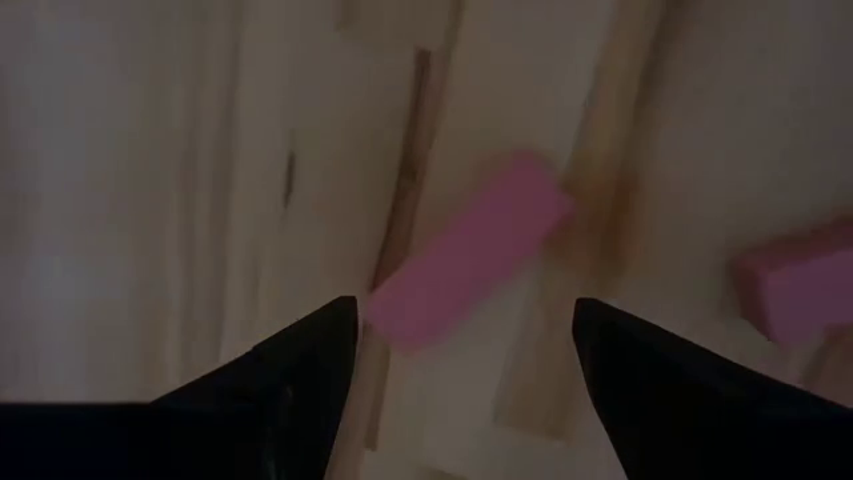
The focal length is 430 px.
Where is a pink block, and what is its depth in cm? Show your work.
Position in the image: (489, 239)
Endpoints: (388, 338), (552, 175)
Apparent size = sqrt((552 - 388)**2 + (338 - 175)**2) = 231 px
True size ~ 8.4 cm
Depth = focal length * true size / apparent size = 430 * 8.4 / 231 = 15.6 cm
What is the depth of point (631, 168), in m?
0.14
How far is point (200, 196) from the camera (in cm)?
16.7
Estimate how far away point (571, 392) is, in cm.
16.3
